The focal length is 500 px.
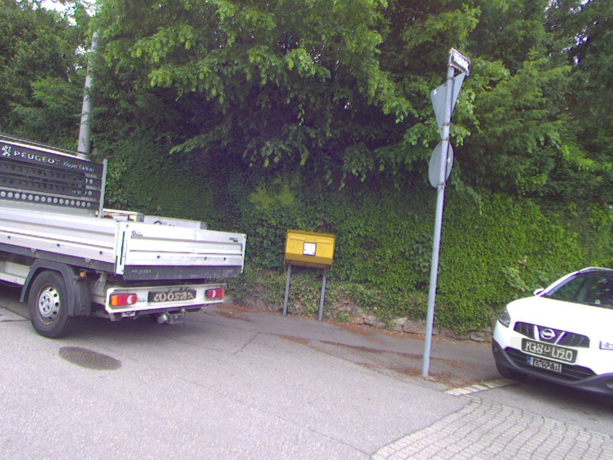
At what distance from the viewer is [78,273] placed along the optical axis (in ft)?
17.0

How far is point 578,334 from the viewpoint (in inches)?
227

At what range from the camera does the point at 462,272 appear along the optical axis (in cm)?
916

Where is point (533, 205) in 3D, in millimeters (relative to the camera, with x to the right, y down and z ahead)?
(4085, -427, 9430)

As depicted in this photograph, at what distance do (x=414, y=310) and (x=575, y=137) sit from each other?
4050mm

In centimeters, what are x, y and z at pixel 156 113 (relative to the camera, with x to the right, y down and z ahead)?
(-263, -196, 852)

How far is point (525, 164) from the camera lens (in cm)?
896

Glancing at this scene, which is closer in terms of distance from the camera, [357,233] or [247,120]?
[247,120]

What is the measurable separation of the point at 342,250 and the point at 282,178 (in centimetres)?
164

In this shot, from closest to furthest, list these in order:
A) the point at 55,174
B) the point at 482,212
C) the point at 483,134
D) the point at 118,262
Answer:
the point at 118,262 < the point at 55,174 < the point at 483,134 < the point at 482,212

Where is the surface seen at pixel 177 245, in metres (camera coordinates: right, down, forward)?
(-1.40, 0.16, 5.31)

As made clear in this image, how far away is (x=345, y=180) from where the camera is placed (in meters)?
9.14

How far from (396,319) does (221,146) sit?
436 centimetres

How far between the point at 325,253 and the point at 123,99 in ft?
15.5

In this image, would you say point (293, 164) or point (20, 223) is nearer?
point (20, 223)

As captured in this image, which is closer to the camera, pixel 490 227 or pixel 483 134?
pixel 483 134

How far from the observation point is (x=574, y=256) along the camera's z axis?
386 inches

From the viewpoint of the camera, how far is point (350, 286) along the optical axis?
911cm

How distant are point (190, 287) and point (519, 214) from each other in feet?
20.4

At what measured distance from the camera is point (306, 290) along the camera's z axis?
9080mm

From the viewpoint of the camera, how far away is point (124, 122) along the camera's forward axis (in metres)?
9.39

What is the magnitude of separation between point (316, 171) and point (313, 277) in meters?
1.89

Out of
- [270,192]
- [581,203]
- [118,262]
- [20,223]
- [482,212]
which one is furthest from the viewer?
[581,203]
